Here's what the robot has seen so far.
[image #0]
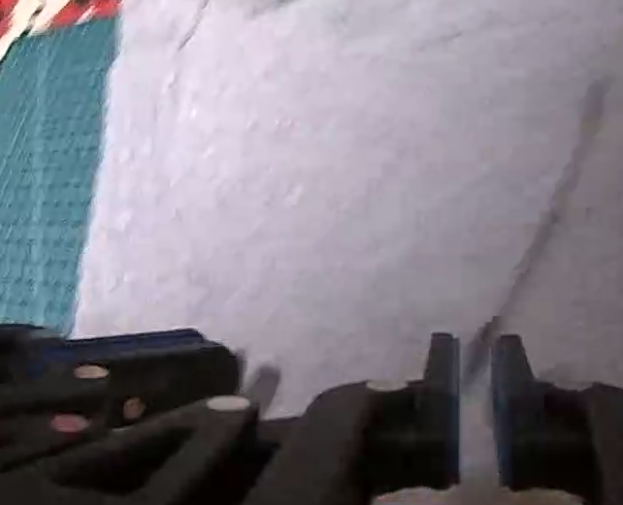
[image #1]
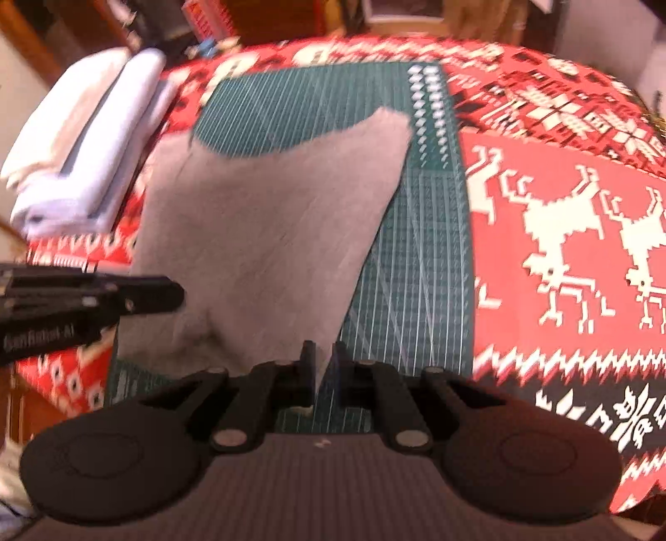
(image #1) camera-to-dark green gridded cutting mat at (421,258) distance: 0.21 meters.
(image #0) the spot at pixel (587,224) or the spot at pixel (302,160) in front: The spot at pixel (587,224).
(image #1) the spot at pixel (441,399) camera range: 0.07 meters.
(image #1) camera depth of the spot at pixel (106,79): 0.28 meters.
